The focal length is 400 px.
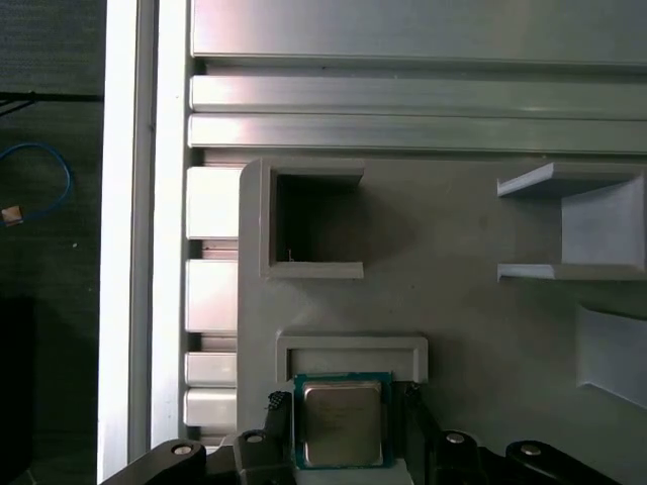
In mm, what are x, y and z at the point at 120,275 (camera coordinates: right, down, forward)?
(-87, 12, 170)

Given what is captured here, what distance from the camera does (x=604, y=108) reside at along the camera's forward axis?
6.88 inches

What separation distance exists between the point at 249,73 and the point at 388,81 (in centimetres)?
6.2

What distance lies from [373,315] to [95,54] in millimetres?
1187

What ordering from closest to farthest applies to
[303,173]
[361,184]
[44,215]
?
1. [303,173]
2. [361,184]
3. [44,215]

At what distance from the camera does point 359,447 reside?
0.150 meters

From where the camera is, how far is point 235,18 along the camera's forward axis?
0.173m

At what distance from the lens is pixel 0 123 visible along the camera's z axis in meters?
1.021

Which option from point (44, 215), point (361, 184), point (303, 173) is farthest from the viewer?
point (44, 215)

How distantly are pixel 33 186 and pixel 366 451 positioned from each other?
1.179 m

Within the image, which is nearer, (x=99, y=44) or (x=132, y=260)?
(x=132, y=260)

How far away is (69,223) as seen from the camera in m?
1.015

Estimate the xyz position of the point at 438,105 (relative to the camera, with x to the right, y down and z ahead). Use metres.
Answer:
(0.050, -0.062, 0.174)

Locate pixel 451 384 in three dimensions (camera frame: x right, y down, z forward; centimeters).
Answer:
(5.3, 5.7, 16.4)

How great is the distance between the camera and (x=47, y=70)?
1029 millimetres

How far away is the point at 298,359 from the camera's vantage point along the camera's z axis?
0.508 feet

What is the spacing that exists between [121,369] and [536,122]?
209 mm

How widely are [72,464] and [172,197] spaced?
1.147 m

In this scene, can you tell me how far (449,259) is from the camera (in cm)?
16.6

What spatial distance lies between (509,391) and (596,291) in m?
0.056

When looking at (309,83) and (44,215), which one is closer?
(309,83)

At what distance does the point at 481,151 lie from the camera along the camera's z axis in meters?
0.173

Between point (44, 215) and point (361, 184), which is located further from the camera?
point (44, 215)
